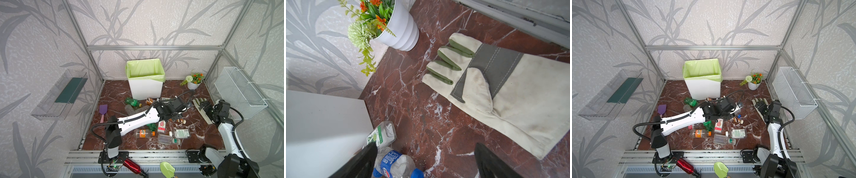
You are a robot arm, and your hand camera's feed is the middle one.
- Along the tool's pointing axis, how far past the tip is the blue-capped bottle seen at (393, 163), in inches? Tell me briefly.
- The axial distance from the jaws to the blue-capped bottle seen at (393, 163) is 3.4 in.
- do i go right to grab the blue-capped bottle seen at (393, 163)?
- nope
